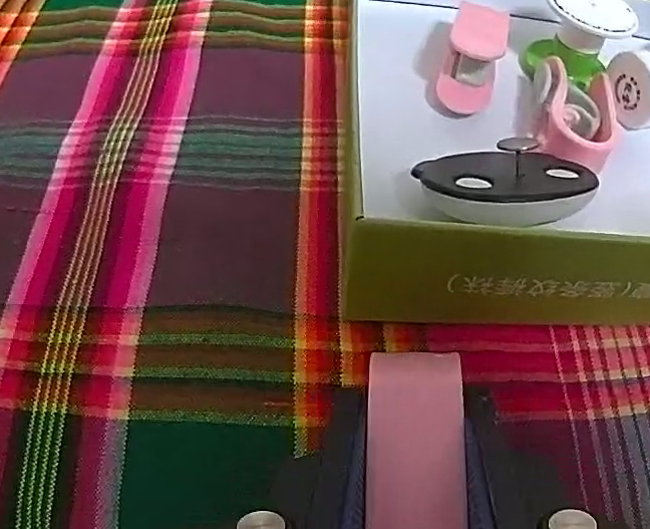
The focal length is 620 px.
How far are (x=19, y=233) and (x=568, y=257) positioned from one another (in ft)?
0.46

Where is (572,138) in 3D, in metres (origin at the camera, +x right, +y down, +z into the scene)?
(0.067, -0.035, 0.157)

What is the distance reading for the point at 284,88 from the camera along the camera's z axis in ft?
0.63

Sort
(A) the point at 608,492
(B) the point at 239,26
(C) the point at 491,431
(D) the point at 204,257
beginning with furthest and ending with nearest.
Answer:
(B) the point at 239,26 → (D) the point at 204,257 → (A) the point at 608,492 → (C) the point at 491,431

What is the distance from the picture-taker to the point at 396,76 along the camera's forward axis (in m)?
0.20

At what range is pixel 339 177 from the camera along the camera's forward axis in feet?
0.56

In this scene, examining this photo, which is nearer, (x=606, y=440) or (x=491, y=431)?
(x=491, y=431)

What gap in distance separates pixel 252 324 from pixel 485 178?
0.216ft

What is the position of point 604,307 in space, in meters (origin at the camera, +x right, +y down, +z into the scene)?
(0.066, 0.011, 0.135)

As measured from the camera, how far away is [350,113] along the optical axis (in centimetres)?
14.1

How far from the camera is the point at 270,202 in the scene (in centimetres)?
16.4

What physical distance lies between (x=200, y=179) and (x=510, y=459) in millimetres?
113

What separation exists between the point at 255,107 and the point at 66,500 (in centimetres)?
12.4

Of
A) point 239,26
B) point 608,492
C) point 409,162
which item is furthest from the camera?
point 239,26

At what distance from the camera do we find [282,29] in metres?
0.21

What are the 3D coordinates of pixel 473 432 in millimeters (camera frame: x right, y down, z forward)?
(25, 29, 101)

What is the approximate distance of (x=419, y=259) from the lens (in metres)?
0.12

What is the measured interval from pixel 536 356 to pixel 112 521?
0.335 feet

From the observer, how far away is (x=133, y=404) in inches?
5.11

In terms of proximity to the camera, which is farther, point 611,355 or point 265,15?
point 265,15

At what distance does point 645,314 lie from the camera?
138 millimetres

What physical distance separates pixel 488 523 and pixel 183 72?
0.17 m

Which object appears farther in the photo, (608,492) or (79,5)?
(79,5)
